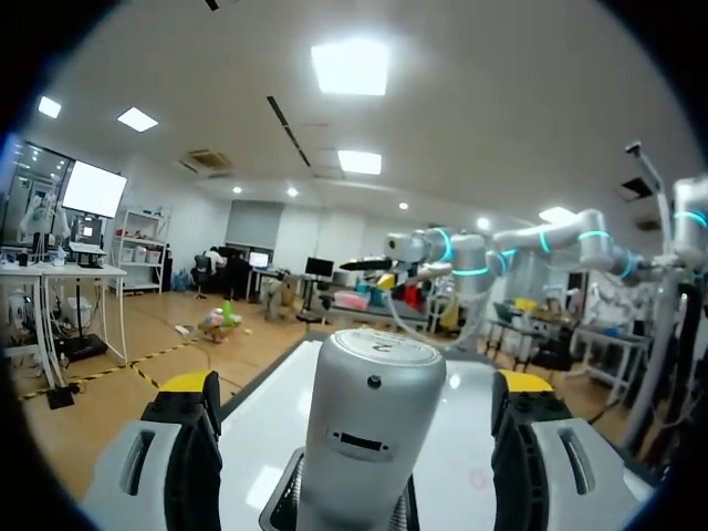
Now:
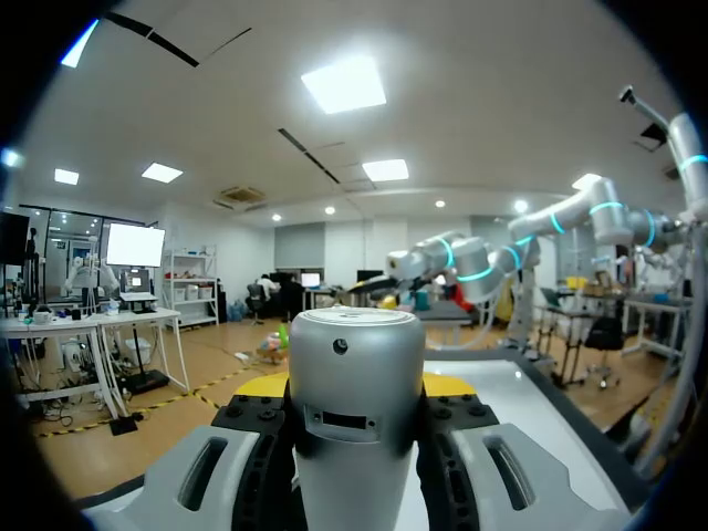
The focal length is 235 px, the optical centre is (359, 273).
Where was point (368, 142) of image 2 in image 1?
[352, 130]
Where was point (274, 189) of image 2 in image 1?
[243, 160]
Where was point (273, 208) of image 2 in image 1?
[237, 180]
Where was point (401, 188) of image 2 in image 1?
[368, 183]
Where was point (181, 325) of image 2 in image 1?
[125, 288]
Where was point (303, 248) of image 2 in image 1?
[257, 226]
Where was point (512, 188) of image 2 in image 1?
[479, 205]
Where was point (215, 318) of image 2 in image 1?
[158, 285]
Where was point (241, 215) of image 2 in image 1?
[204, 181]
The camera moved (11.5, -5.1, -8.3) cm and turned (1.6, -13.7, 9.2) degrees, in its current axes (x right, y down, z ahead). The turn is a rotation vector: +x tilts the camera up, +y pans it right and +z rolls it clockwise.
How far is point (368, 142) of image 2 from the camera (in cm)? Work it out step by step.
In image 1: (352, 130)
Lens distortion: too large to triangulate
Depth by eye ≈ 249.8 cm
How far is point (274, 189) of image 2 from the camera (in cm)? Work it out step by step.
In image 1: (243, 160)
Lens distortion: too large to triangulate
Depth by eye ≈ 379.4 cm
